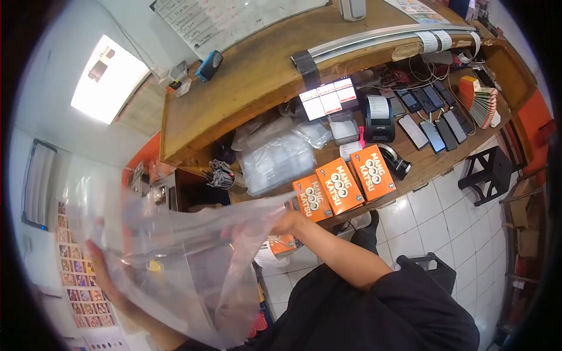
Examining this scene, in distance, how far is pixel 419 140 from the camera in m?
0.610

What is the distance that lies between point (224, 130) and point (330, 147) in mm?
450

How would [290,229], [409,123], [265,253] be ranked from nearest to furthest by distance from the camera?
[290,229], [265,253], [409,123]

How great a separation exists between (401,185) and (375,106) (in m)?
0.330

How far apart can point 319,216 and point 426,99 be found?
771mm

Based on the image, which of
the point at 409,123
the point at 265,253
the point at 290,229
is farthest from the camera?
the point at 409,123

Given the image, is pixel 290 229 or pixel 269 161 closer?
pixel 290 229

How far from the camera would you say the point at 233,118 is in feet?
1.542

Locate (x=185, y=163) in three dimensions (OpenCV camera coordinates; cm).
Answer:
(-39.3, -4.7, 62.6)

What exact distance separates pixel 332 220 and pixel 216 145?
63.1 cm

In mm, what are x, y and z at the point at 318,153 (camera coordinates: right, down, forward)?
(140, -96, 759)

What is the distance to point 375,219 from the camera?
122.1 centimetres

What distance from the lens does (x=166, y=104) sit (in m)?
0.601

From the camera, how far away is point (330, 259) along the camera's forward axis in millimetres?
342

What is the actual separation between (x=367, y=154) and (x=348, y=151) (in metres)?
0.096

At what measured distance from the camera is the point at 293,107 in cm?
71.9

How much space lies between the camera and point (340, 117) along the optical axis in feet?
2.366

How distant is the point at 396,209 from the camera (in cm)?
121.2

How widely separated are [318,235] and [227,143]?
2.218 feet

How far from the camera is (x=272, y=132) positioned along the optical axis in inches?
32.98

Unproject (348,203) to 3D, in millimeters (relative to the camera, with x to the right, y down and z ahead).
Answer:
(208, 93, 564)

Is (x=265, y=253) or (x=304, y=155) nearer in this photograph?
(x=265, y=253)
